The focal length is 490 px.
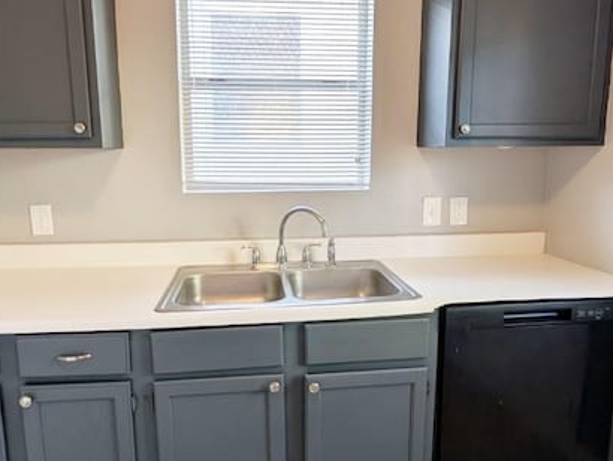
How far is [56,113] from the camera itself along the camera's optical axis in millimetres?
1675

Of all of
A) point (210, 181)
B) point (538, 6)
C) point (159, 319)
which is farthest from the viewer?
point (210, 181)

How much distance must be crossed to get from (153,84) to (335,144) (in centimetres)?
80

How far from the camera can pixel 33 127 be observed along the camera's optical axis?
168 cm

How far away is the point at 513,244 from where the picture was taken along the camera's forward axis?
89.3 inches

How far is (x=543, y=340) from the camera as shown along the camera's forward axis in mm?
1705

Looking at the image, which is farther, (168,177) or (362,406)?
(168,177)

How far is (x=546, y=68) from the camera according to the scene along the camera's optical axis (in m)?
1.83

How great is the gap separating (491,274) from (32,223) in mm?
1875

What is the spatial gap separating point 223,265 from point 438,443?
107cm

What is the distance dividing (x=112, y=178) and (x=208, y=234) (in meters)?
0.46

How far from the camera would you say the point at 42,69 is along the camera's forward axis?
164 cm

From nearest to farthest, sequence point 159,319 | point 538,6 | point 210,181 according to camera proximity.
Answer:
point 159,319, point 538,6, point 210,181

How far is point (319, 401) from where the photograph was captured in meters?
1.62

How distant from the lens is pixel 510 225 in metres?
2.28

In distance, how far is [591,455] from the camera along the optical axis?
5.90 feet

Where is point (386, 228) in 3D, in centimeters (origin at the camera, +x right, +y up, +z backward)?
(36, 1, -222)

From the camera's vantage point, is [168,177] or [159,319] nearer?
[159,319]

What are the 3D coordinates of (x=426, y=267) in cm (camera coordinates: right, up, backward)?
(50, -15, -206)

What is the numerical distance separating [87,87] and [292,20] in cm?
87

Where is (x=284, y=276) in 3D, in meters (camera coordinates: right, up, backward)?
(-0.09, -0.18, -2.00)

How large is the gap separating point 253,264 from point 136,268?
484 millimetres
